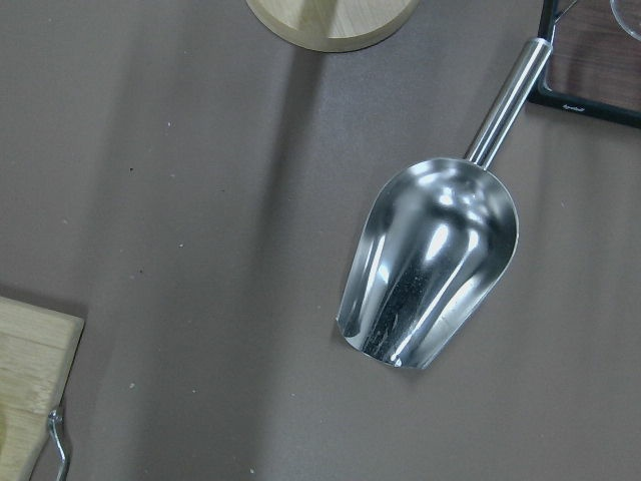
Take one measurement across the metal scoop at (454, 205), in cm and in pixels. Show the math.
Actual size: about 23.8 cm
Edges: (378, 358), (539, 38)
Size in pixels = sqrt((539 - 378)^2 + (358 - 38)^2) = 358 px
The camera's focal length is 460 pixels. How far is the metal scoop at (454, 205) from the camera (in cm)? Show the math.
Distance = focal length * actual size / size in pixels = 460 * 23.8 / 358 = 30.6 cm
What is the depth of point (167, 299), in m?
0.335
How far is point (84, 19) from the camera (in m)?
0.355
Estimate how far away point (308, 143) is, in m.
0.351
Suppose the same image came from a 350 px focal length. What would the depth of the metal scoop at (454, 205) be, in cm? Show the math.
Distance = focal length * actual size / size in pixels = 350 * 23.8 / 358 = 23.3 cm
